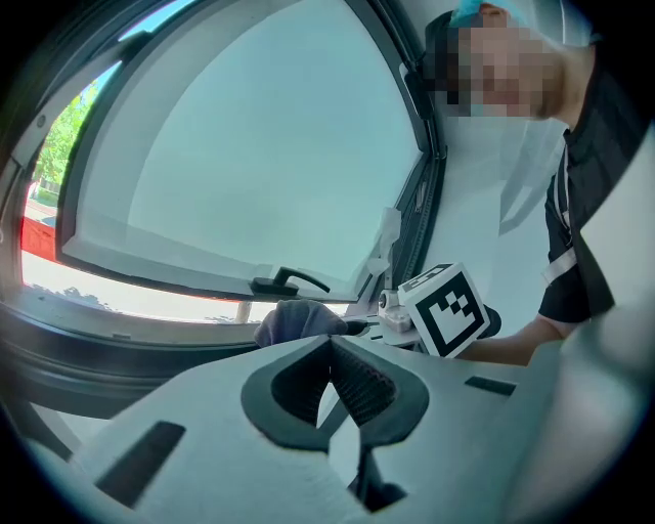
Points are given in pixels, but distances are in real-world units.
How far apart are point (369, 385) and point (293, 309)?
0.108 m

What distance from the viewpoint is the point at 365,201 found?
46.8 centimetres

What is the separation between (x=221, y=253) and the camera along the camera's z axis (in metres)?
0.249

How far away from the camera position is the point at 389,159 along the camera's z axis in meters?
0.465

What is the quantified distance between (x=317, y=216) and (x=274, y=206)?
4.53 inches

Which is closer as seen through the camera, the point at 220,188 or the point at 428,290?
the point at 428,290

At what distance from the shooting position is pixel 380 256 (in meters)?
0.586

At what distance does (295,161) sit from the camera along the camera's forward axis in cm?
27.2

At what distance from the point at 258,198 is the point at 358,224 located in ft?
1.072

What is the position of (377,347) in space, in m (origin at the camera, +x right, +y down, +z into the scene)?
(0.031, 0.055, 0.085)

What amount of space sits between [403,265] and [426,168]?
46.5cm

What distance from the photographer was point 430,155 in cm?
55.2

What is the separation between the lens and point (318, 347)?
89mm

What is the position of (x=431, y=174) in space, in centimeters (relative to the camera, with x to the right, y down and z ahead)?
(45.9, -37.2, 55.6)

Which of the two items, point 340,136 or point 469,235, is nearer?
point 340,136

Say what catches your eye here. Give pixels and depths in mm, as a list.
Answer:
- cloth [297, 319]: 151 mm

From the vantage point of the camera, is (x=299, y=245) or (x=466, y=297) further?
(x=299, y=245)

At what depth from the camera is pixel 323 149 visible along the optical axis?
0.300 metres
